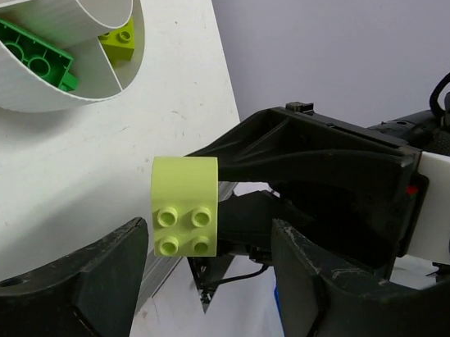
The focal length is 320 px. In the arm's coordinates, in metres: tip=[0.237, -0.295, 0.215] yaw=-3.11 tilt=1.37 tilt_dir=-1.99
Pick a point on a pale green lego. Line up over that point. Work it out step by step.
Pale green lego: pixel (184, 206)
Where the gripper would land: (195, 226)
Error right in the picture ≈ -0.005 m
Error up in the picture ≈ 0.009 m
Picture right, in the arm's axes = (cos(yaw), sin(yaw)) = (cos(-3.11), sin(-3.11)) = (-1.000, -0.032)
Picture up, in the arm's axes = (-sin(yaw), cos(yaw)) = (0.032, -1.000)
Move = error right × picture right + error up × picture up = -0.005 × (-1.000, -0.032) + 0.009 × (0.032, -1.000) = (0.005, -0.009) m
New position = tip + move = (0.237, -0.295) + (0.005, -0.009) = (0.242, -0.304) m
Length of the move = √(0.005² + (-0.009)²) = 0.010 m
Lined up to begin with (within 0.02 m)? 0.010 < 0.02, so yes
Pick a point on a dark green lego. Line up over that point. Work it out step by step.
Dark green lego: pixel (34, 52)
Where the gripper would land: (195, 226)
Error right in the picture ≈ -0.018 m
Error up in the picture ≈ 0.115 m
Picture right, in the arm's axes = (cos(yaw), sin(yaw)) = (cos(-3.11), sin(-3.11)) = (-1.000, -0.032)
Picture up, in the arm's axes = (-sin(yaw), cos(yaw)) = (0.032, -1.000)
Move = error right × picture right + error up × picture up = -0.018 × (-1.000, -0.032) + 0.115 × (0.032, -1.000) = (0.022, -0.114) m
New position = tip + move = (0.237, -0.295) + (0.022, -0.114) = (0.259, -0.409) m
Length of the move = √(0.022² + (-0.114)²) = 0.116 m
Lined up to begin with (within 0.02 m)? 0.116 ≥ 0.02, so no
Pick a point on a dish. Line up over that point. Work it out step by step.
Dish: pixel (62, 93)
Where the gripper would land: (195, 226)
Error right in the picture ≈ -0.008 m
Error up in the picture ≈ 0.086 m
Picture right, in the arm's axes = (cos(yaw), sin(yaw)) = (cos(-3.11), sin(-3.11)) = (-1.000, -0.032)
Picture up, in the arm's axes = (-sin(yaw), cos(yaw)) = (0.032, -1.000)
Move = error right × picture right + error up × picture up = -0.008 × (-1.000, -0.032) + 0.086 × (0.032, -1.000) = (0.011, -0.086) m
New position = tip + move = (0.237, -0.295) + (0.011, -0.086) = (0.248, -0.381) m
Length of the move = √(0.011² + (-0.086)²) = 0.087 m
Lined up to begin with (within 0.02 m)? 0.087 ≥ 0.02, so no
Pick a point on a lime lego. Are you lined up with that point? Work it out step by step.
Lime lego: pixel (120, 39)
Where the gripper would land: (195, 226)
Error right in the picture ≈ 0.037 m (as if seen from straight overhead; perspective puts the point's pixel left of the landing spot)
Error up in the picture ≈ 0.154 m
Picture right, in the arm's axes = (cos(yaw), sin(yaw)) = (cos(-3.11), sin(-3.11)) = (-1.000, -0.032)
Picture up, in the arm's axes = (-sin(yaw), cos(yaw)) = (0.032, -1.000)
Move = error right × picture right + error up × picture up = 0.037 × (-1.000, -0.032) + 0.154 × (0.032, -1.000) = (-0.032, -0.155) m
New position = tip + move = (0.237, -0.295) + (-0.032, -0.155) = (0.205, -0.450) m
Length of the move = √((-0.032)² + (-0.155)²) = 0.158 m
Lined up (within 0.02 m)? 0.158 ≥ 0.02, so no
